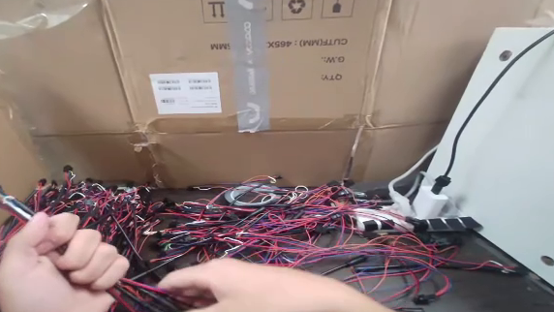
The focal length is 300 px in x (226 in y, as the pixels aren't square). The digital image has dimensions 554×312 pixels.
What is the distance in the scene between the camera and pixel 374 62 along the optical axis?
0.446 meters

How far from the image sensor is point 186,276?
0.749ft

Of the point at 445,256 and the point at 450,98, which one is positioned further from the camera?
the point at 450,98

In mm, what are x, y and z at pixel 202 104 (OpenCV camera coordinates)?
(-114, -105, 454)

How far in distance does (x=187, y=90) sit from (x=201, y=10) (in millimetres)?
135

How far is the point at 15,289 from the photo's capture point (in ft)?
0.570

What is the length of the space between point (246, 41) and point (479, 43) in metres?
0.332

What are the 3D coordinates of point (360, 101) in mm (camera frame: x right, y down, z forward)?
(122, -110, 480)

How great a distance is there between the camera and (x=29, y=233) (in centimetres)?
19.2

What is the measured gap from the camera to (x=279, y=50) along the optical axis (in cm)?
42.1

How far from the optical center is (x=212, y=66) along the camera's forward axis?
1.405ft

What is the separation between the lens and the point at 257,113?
47.6cm

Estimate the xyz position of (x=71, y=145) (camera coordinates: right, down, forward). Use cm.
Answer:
(-37.8, -2.6, 51.5)

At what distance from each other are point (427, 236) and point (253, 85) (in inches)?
15.58

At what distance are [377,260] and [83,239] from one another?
14.81 inches

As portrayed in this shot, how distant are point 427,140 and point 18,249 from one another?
583 mm

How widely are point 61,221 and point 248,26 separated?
0.368 metres

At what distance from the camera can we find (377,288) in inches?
15.21

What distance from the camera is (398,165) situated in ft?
1.922

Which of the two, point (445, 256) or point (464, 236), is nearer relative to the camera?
point (445, 256)
